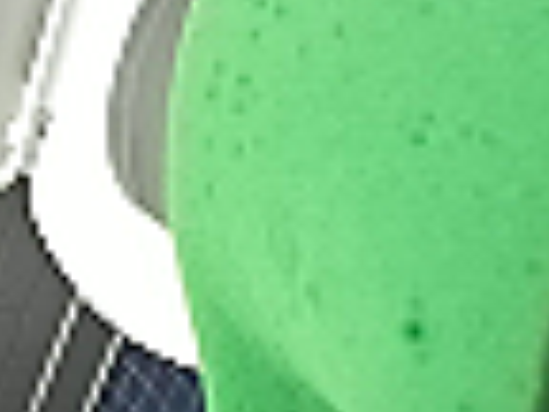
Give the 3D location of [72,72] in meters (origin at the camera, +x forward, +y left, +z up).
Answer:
(0.535, 0.161, 0.107)

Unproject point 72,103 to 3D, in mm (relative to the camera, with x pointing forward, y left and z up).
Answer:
(528, 158, 82)

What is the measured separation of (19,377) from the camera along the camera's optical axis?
1110 mm

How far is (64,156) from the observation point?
523 millimetres

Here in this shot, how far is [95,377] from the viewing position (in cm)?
123.5

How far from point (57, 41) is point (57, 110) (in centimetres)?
5.8

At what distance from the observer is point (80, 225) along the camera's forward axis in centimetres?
50.0

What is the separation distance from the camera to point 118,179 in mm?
482

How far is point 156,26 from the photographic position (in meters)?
0.505

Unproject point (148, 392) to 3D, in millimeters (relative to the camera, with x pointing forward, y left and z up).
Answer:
(1154, 211, -316)

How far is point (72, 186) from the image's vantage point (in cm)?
51.1

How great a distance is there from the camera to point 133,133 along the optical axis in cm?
50.5

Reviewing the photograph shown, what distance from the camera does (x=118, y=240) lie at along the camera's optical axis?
46.8 cm
